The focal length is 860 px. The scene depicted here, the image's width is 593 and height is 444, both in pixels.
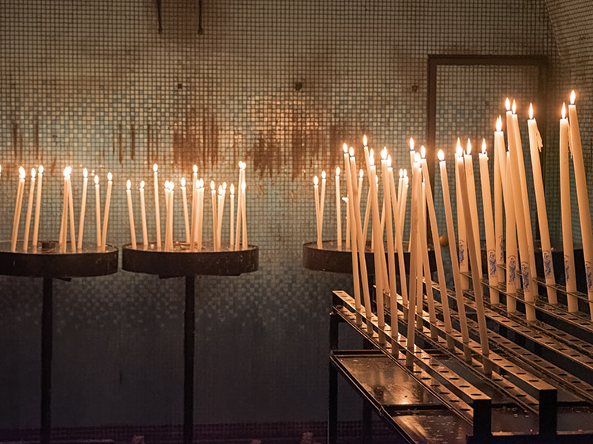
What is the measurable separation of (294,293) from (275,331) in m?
0.21

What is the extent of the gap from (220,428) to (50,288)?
134cm

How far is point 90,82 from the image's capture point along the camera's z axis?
412 centimetres

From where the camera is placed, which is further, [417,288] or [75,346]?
[75,346]

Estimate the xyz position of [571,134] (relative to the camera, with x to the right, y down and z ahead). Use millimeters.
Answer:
(614, -196, 1914)

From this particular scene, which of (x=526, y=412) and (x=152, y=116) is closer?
(x=526, y=412)

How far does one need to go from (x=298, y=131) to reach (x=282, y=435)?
155 cm

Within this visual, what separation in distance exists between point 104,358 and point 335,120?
1.65 metres

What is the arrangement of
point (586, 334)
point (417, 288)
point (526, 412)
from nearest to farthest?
point (526, 412) < point (417, 288) < point (586, 334)

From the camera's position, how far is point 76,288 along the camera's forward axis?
4.18 metres

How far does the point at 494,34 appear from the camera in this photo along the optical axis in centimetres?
431

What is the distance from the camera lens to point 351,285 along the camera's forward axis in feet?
14.3

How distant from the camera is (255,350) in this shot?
433 centimetres

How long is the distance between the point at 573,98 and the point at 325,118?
2334 mm

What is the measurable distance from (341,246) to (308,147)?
88 cm

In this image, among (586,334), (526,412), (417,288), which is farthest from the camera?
(586,334)

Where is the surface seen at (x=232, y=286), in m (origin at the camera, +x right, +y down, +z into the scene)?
(-0.32, 0.33, 4.30)

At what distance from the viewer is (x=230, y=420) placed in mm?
4333

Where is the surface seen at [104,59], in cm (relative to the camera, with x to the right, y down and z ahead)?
(-93, -78, 412)

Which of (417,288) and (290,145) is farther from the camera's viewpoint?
(290,145)

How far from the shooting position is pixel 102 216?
4206mm

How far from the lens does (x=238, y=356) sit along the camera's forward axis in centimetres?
433

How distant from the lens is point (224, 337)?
431 cm
